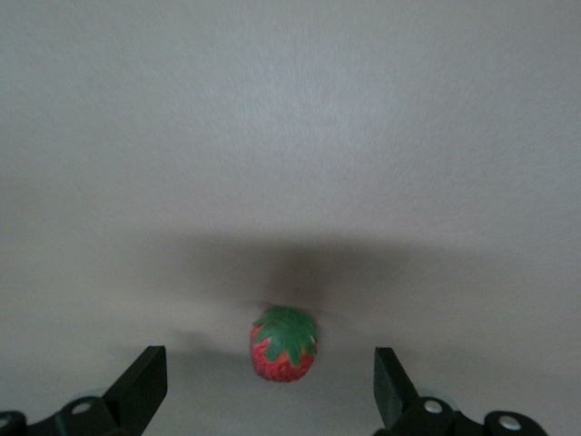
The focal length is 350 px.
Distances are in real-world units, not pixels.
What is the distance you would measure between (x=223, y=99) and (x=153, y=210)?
0.204 feet

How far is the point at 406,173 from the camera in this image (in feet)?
0.533

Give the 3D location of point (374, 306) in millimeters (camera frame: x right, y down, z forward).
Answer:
(39, 41, 170)

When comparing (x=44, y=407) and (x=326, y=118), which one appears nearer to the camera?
(x=326, y=118)

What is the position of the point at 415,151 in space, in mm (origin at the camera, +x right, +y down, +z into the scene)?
(56, -32, 161)

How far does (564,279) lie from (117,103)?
0.226 meters

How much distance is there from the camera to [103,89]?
16.4cm

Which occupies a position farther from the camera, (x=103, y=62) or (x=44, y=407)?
(x=44, y=407)

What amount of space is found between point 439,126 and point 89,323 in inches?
7.69

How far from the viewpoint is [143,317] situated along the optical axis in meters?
0.175

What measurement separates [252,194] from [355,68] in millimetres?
74

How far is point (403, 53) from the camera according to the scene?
0.514 feet

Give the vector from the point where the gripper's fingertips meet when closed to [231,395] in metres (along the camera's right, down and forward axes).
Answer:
(-0.021, 0.026, 0.014)

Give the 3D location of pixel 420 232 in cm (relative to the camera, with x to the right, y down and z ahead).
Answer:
(6.0, 0.5, 16.5)

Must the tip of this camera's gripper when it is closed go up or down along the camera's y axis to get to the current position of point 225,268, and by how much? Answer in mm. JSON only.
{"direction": "up", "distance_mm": 40}

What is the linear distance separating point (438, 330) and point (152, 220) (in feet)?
0.487

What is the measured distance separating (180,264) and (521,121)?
0.566ft

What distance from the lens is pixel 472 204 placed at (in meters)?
0.163

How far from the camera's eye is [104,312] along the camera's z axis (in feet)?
0.576

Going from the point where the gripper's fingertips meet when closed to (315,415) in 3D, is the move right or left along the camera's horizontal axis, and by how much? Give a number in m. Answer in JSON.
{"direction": "right", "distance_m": 0.022}

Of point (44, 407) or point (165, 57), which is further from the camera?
point (44, 407)

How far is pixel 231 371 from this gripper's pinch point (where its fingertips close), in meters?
0.027

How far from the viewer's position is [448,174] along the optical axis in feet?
0.531

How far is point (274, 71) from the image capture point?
16.0cm

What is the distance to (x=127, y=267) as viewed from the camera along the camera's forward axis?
0.566 feet
